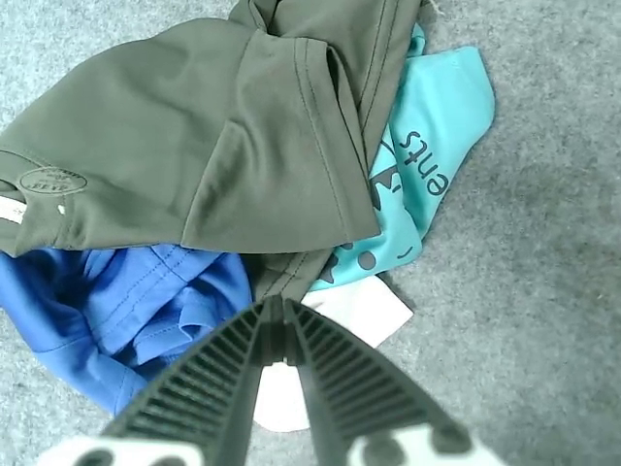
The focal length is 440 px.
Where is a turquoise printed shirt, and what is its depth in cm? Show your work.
Pixel: (437, 127)
Endpoints: (373, 275), (463, 48)
Size in the image = √((463 - 373)² + (275 - 48)²) = 244 px
True size ≈ 14.3 cm
Distance = focal length · true size / size in the image = 440 · 14.3 / 244 = 25.8 cm
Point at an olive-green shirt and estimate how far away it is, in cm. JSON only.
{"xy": [195, 146], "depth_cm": 24.4}
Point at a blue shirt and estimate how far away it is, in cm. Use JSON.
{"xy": [117, 311], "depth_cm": 22.8}
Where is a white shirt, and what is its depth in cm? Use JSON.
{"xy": [359, 311], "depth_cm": 25.9}
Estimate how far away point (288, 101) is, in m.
0.239
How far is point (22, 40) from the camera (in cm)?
33.5
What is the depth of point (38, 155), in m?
0.240
